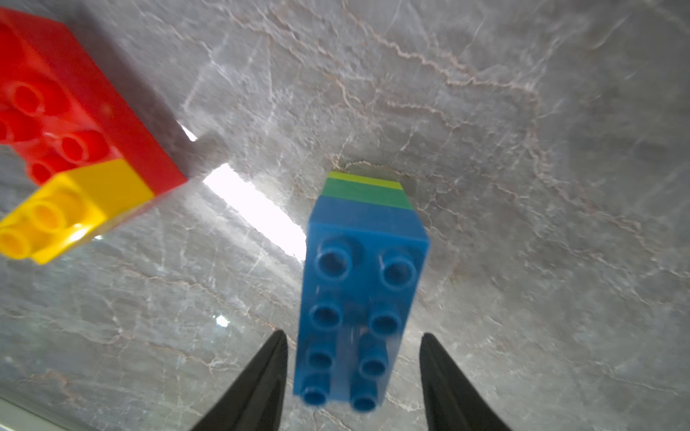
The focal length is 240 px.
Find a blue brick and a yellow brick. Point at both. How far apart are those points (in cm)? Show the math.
Blue brick: pixel (367, 241), depth ≈ 6.3 cm
Yellow brick: pixel (87, 198), depth ≈ 7.1 cm
Offset across the image ≈ 8.3 cm
Depth offset = 7.1 - 6.3 = 0.8 cm
Distance = sqrt(offset across the image^2 + depth offset^2) = sqrt(8.3^2 + 0.8^2) = 8.3 cm
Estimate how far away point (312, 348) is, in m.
0.071
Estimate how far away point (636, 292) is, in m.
0.127
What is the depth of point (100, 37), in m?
0.088
